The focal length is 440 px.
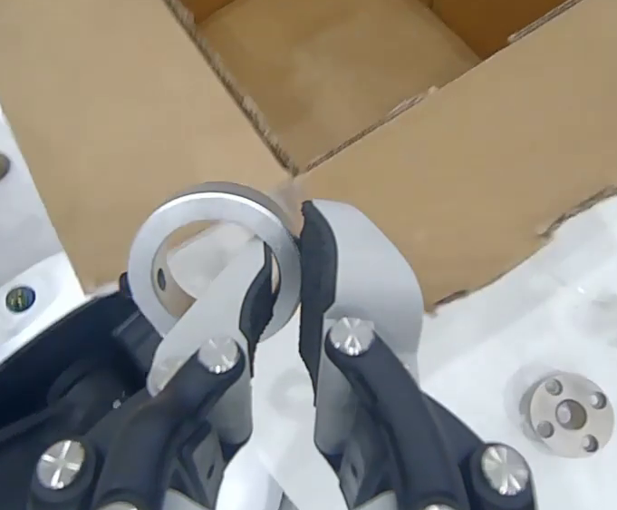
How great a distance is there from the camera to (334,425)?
9.0 cm

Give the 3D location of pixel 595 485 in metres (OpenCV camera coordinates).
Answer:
(0.205, 0.166, 0.309)

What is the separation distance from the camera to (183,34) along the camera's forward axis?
0.26 metres

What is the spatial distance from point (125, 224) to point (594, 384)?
32.7cm

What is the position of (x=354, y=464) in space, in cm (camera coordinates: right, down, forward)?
(0.8, 4.0, 8.4)

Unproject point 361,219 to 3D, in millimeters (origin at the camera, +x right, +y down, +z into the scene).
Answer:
(13, -9, 116)

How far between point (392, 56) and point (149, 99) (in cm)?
26.0

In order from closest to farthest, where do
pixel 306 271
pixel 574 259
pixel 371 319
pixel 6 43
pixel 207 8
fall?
1. pixel 371 319
2. pixel 306 271
3. pixel 6 43
4. pixel 574 259
5. pixel 207 8

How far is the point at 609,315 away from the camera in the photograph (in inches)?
13.26

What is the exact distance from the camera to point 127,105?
24.1 cm

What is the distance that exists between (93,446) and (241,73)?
0.41m

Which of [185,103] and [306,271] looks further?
[185,103]

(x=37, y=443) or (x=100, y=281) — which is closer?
(x=100, y=281)

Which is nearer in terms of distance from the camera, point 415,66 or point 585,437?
point 585,437

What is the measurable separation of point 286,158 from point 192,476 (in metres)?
0.19

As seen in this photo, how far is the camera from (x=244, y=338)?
9.5 centimetres

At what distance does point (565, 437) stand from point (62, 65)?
40.9 cm

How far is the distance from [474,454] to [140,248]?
0.324 ft

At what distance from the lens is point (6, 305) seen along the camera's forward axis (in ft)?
2.19

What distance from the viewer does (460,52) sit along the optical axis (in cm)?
40.2

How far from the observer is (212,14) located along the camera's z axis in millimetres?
453

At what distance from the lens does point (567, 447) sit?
297mm

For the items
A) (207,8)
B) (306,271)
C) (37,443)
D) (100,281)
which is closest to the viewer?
(306,271)
